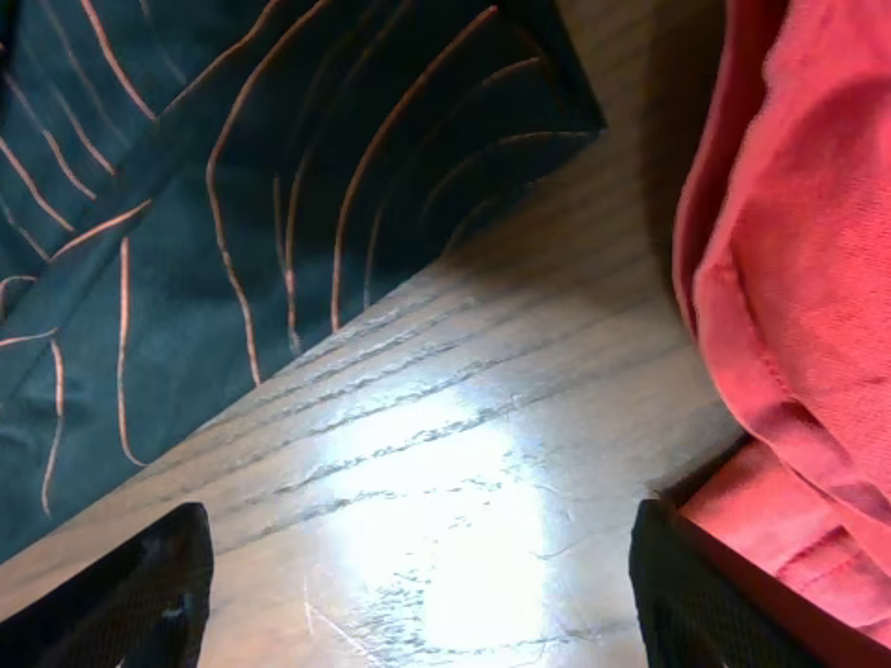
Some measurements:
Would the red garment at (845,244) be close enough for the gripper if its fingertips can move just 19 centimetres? yes
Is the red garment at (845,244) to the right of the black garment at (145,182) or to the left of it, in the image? right
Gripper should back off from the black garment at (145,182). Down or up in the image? down
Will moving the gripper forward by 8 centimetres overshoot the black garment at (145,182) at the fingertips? yes
